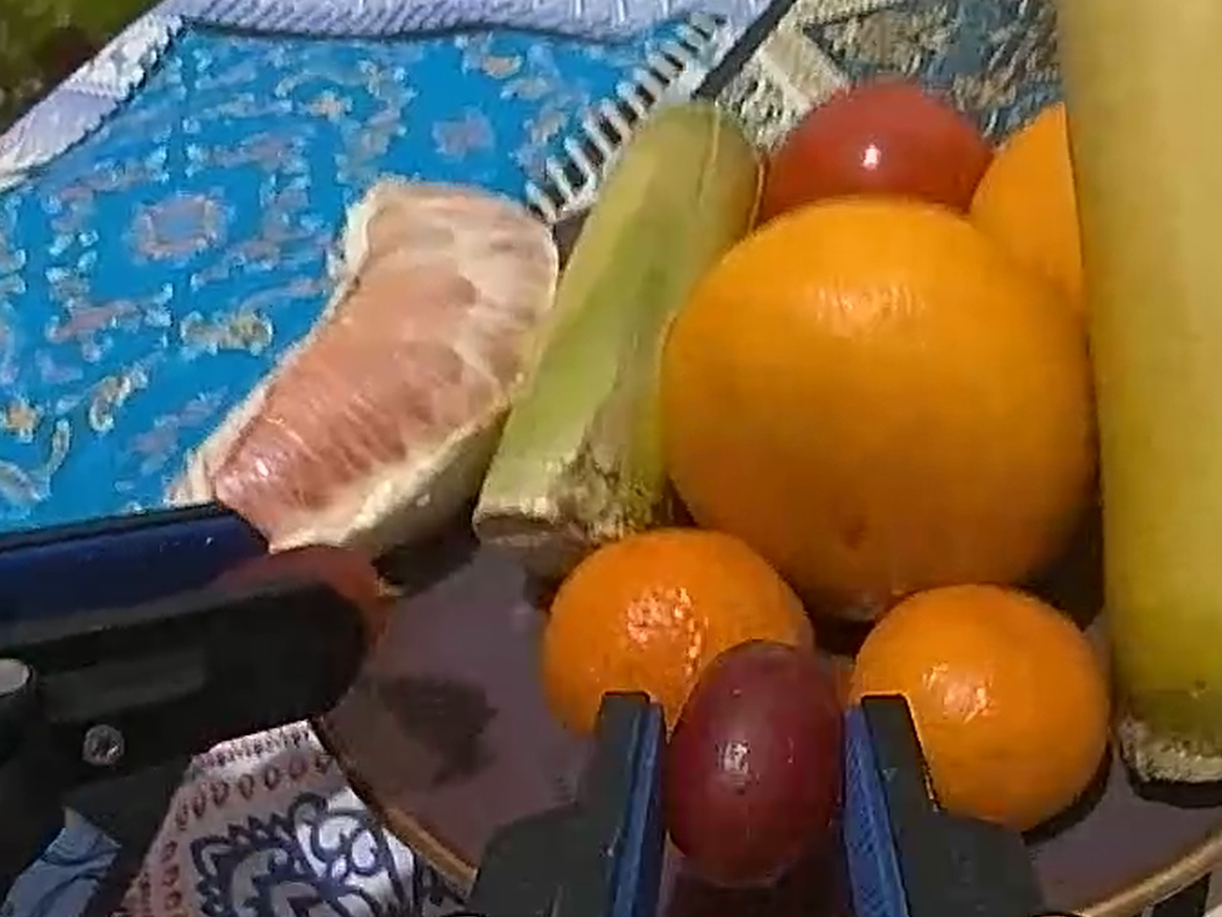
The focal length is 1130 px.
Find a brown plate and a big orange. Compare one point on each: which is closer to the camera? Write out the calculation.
Brown plate: at (445, 738), depth ≈ 16.2 cm
Big orange: at (879, 411), depth ≈ 13.9 cm
Compare the depths: 13.9 < 16.2
Answer: big orange
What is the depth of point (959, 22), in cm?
32.2
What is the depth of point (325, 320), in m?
0.196
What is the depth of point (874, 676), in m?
0.137
